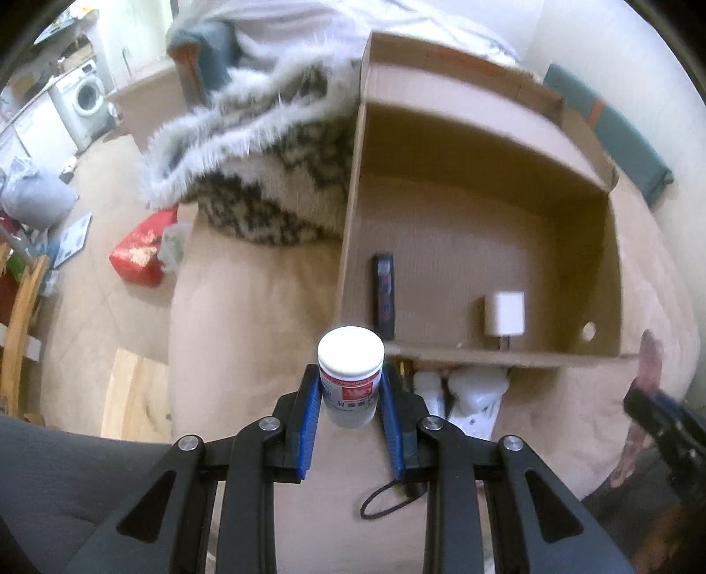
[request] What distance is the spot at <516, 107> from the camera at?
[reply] It's 23.1 centimeters away.
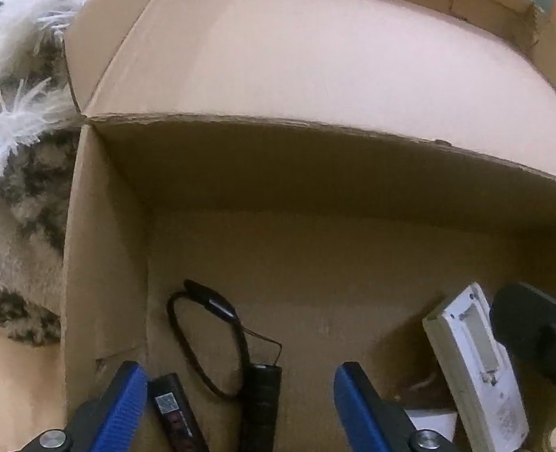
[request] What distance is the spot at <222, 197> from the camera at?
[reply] It's 18.9 centimeters away.
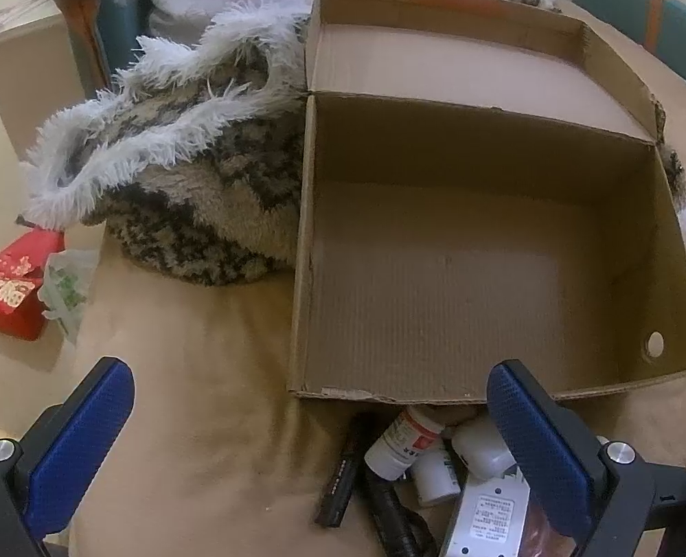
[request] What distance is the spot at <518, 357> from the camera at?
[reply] It's 31.0 centimeters away.
